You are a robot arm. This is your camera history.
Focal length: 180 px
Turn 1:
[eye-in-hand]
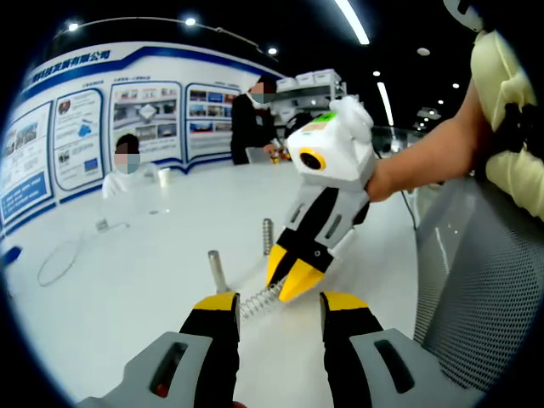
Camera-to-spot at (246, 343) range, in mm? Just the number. 128
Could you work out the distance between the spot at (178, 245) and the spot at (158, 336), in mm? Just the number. 186
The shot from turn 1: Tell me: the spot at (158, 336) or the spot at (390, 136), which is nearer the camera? spot at (158, 336)
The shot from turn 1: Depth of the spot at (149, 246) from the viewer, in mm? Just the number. 270
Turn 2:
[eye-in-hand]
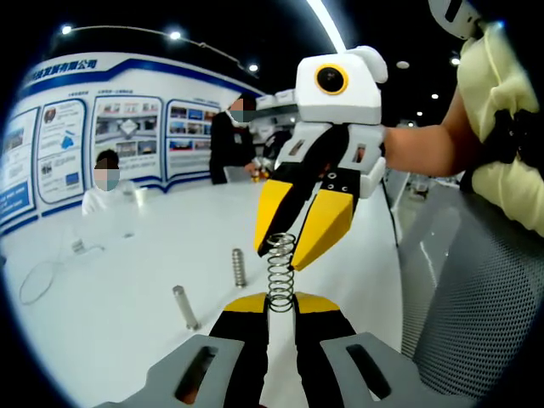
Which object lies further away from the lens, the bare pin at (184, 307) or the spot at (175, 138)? spot at (175, 138)
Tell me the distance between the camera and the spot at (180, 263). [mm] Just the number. 278
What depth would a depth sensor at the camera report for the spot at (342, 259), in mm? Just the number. 300
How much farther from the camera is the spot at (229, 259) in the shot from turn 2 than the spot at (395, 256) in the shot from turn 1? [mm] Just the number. 65
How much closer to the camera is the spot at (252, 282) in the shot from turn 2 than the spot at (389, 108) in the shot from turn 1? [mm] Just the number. 2899
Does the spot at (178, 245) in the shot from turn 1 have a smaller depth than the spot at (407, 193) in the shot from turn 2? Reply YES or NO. YES
